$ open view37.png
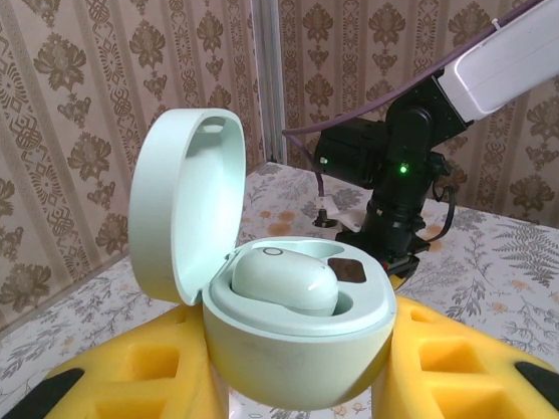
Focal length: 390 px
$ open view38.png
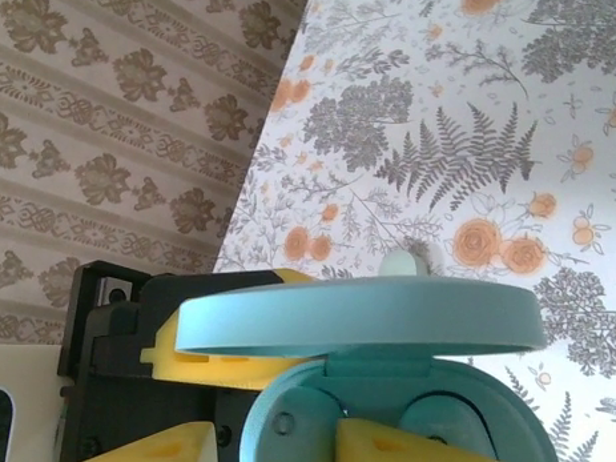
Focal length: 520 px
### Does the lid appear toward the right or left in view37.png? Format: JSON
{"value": "left"}

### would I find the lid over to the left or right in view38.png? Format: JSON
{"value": "right"}

